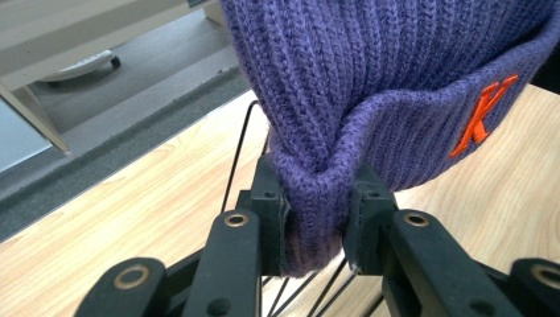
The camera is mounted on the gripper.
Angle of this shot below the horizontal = 52 degrees
